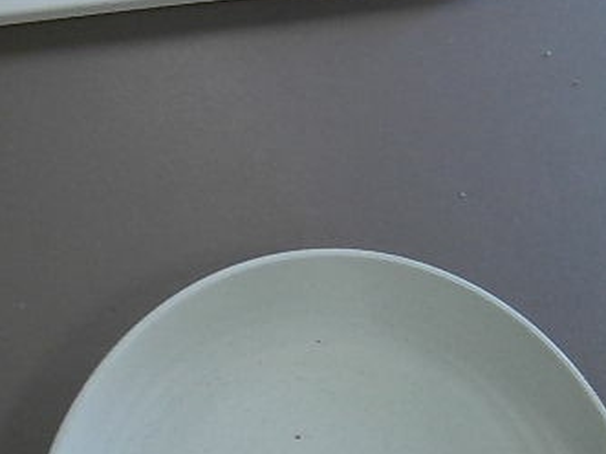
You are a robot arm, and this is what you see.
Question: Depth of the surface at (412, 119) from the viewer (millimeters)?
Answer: Somewhere near 368 millimeters.

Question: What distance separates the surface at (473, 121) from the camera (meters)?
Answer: Somewhere near 0.376 meters.

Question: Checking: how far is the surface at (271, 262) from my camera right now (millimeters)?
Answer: It's 291 millimeters away.

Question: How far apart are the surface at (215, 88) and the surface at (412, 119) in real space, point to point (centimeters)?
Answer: I get 8.5 centimeters.

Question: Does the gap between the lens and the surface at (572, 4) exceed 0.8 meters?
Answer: no

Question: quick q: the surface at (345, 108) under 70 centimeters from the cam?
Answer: yes

